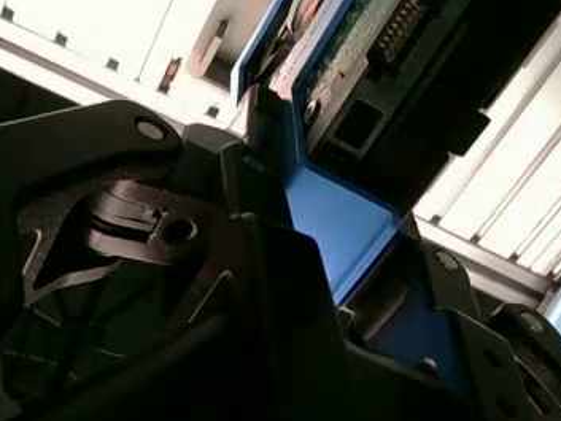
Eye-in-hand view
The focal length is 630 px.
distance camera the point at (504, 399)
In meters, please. 0.091 m.
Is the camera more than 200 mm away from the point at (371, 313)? No.
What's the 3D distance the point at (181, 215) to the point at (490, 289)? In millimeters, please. 482 mm.
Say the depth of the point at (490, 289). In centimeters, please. 54.5 cm.
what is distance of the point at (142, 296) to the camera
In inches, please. 62.2 in.
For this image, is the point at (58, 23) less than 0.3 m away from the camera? No.
